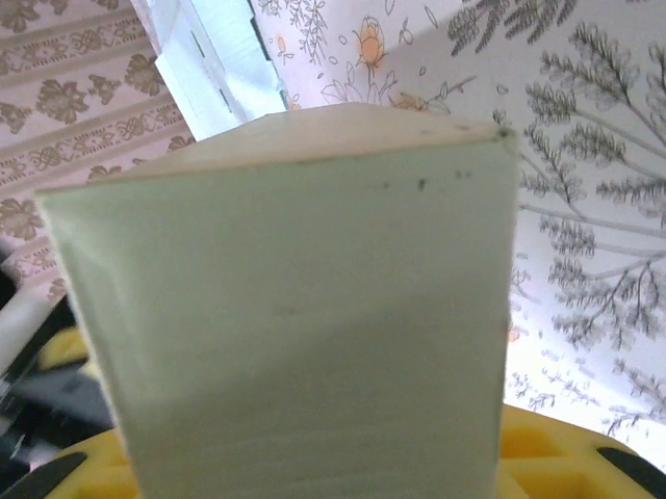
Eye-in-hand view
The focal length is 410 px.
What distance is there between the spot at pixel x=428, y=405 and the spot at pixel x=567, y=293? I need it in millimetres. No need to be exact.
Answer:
Roughly 112 mm.
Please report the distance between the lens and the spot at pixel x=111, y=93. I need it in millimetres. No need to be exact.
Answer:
Roughly 659 mm.
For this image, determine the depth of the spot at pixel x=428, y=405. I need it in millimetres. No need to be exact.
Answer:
Roughly 51 mm.
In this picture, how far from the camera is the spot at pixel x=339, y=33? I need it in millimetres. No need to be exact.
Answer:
Roughly 184 mm.
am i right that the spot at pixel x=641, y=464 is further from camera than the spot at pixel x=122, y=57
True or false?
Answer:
False.
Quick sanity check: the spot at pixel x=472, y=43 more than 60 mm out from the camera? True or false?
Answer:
True.
